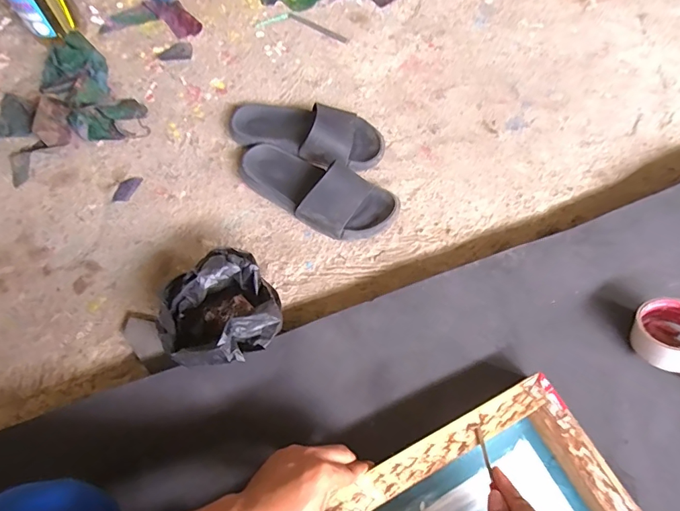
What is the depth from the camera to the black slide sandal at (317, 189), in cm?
72.0
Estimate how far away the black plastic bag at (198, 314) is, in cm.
58.9
